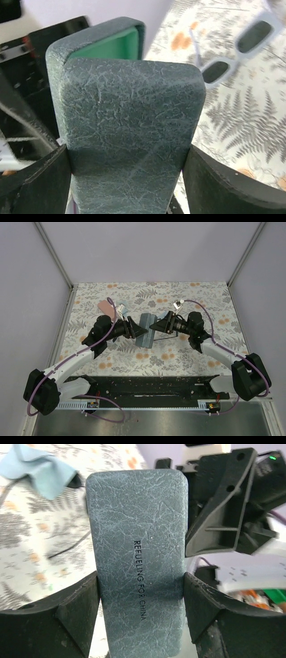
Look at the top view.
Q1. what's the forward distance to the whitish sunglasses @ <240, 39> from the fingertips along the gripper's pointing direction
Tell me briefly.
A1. I'd say 225 mm.

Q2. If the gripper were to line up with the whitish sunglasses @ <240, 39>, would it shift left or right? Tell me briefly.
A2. From what I can see, right.

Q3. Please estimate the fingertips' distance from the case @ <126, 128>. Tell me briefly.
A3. roughly 37 mm

